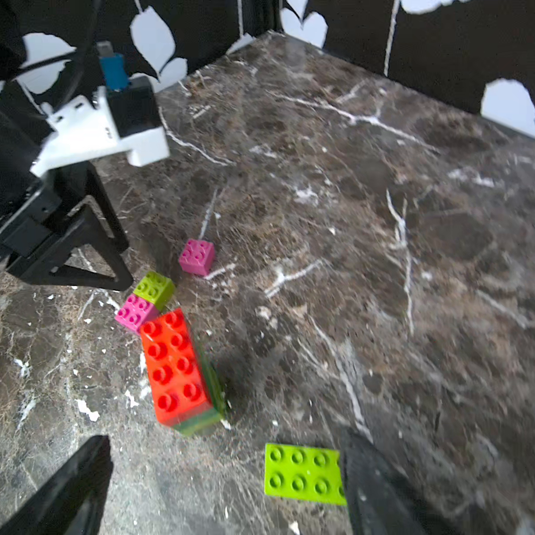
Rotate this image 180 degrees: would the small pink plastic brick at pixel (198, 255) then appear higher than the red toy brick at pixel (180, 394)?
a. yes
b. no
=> b.
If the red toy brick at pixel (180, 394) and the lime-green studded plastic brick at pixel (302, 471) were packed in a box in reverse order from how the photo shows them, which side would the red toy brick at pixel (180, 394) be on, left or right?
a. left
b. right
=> b.
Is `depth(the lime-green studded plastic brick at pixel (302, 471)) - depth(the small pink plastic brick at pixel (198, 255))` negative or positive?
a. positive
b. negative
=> b.
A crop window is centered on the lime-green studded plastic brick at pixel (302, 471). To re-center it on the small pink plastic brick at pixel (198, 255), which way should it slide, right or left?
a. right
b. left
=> b.
